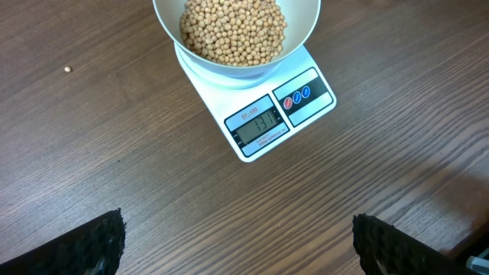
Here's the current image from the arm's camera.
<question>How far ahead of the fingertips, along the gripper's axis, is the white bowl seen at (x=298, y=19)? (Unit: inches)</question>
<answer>Approximately 9.4 in.</answer>
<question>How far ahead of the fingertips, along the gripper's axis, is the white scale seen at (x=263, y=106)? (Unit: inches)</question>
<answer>Approximately 9.0 in.</answer>
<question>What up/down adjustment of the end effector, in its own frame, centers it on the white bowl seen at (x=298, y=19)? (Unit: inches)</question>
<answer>2.7 in up.</answer>
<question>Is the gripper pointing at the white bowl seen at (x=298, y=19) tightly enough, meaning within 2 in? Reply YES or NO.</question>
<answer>NO.</answer>
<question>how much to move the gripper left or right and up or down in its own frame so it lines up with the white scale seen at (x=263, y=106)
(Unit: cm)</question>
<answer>2.4 cm right, then 3.0 cm down.</answer>
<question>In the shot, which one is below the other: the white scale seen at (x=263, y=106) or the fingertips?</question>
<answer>The fingertips.</answer>
